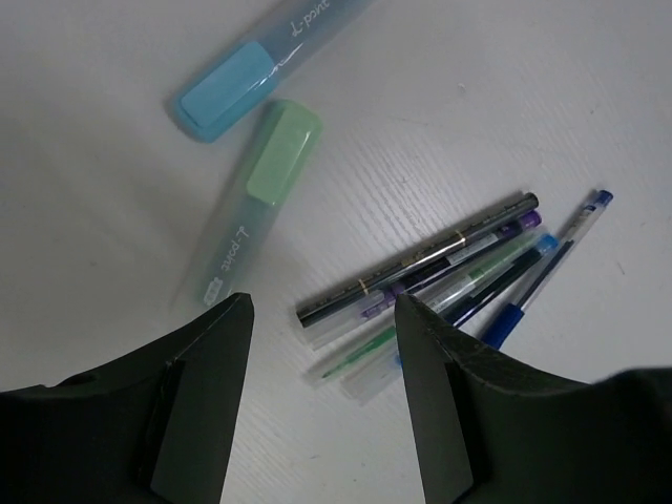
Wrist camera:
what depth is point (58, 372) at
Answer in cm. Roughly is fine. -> 18 cm.
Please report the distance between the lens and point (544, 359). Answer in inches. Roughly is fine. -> 10 in.
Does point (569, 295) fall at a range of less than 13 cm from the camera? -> No.
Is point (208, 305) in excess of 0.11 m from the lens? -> Yes.
